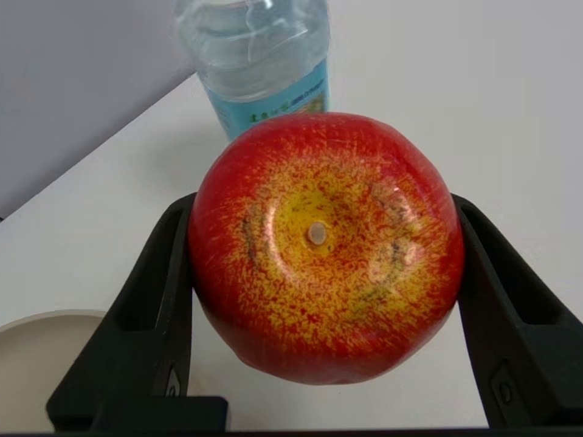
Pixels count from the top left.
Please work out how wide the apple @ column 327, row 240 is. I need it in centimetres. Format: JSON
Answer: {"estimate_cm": 6.4}
